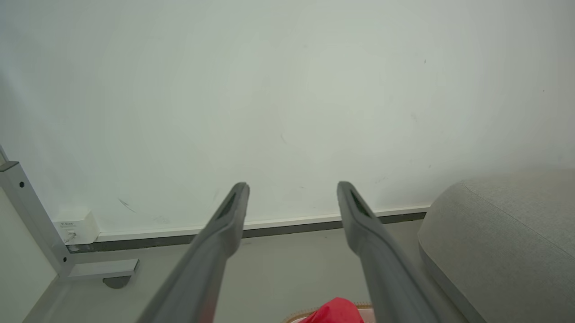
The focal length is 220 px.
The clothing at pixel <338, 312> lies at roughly 40.8 cm from the camera.
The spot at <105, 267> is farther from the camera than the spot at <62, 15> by 13.9 cm.
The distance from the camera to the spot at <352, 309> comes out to 41.5 cm.
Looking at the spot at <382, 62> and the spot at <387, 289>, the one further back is the spot at <382, 62>.
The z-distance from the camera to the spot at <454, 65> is 63.8 cm.
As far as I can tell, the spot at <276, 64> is 55.5 cm from the camera.
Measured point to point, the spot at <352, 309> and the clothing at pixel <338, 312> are 2.9 cm apart.
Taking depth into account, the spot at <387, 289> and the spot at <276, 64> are 58.3 cm apart.
